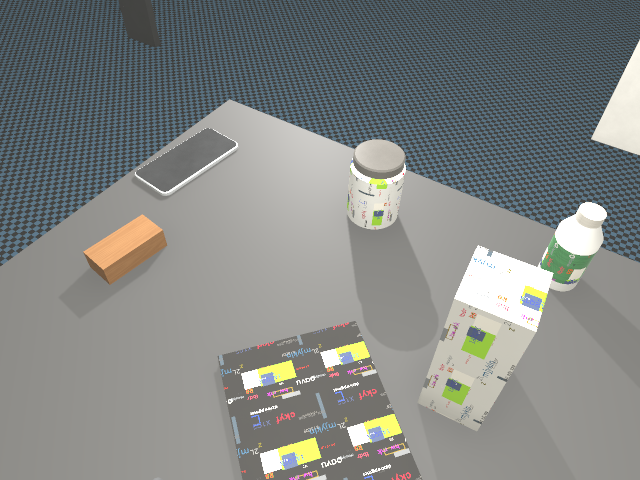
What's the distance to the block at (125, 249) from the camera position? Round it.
67 cm.

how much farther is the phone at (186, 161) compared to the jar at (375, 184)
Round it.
15 cm.

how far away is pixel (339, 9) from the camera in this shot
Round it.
289 cm.

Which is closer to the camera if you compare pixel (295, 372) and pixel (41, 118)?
Pixel (295, 372).

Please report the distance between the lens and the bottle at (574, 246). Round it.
62 cm.

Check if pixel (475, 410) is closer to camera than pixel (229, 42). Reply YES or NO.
YES.

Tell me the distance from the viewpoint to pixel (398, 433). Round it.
53 cm.

